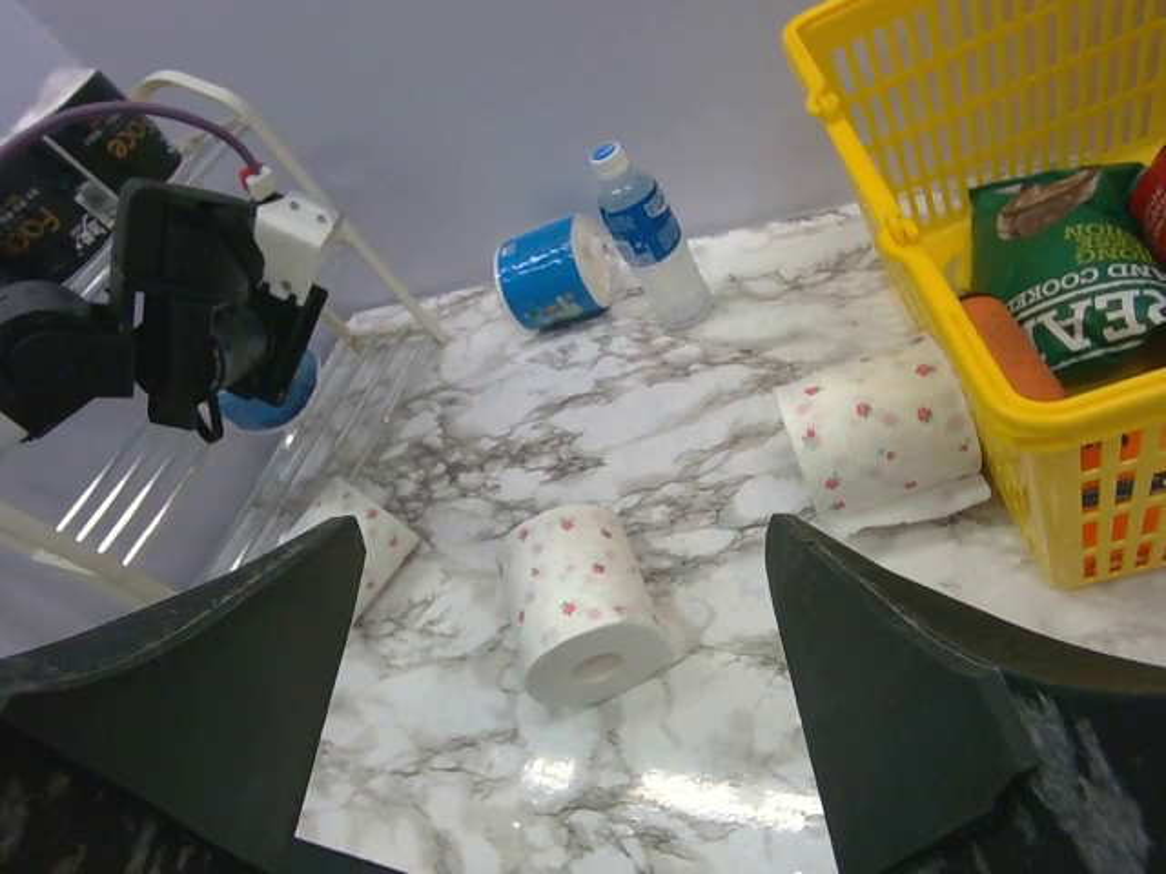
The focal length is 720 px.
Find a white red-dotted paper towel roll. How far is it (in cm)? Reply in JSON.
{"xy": [585, 619], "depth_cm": 49.3}
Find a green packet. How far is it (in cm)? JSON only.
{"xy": [1059, 250], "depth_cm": 52.0}
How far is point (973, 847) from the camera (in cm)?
7.3
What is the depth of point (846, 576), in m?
0.10
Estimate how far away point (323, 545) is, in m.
0.13
